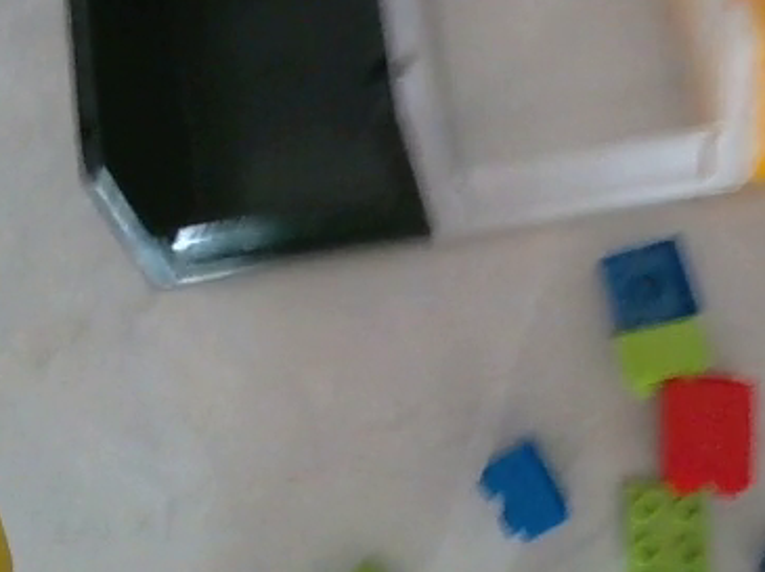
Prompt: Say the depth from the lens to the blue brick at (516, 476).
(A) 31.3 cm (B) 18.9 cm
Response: A

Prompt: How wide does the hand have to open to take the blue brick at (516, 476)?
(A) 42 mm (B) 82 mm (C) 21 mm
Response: C

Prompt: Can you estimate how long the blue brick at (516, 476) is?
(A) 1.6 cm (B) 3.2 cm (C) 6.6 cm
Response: B

